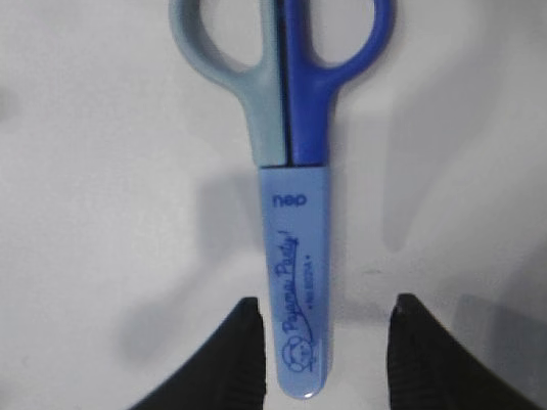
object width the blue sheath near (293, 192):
1.6 cm
